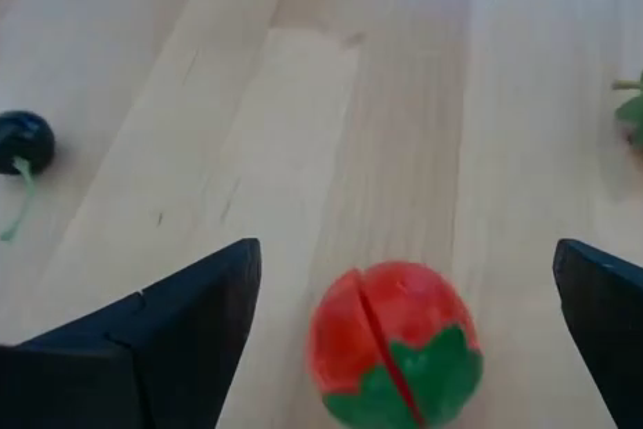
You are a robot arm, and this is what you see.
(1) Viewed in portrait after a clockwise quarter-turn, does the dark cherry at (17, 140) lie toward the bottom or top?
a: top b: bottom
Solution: a
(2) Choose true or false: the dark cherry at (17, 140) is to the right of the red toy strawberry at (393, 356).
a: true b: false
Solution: b
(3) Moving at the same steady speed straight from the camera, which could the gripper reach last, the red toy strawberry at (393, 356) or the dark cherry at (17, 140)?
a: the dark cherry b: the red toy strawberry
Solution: a
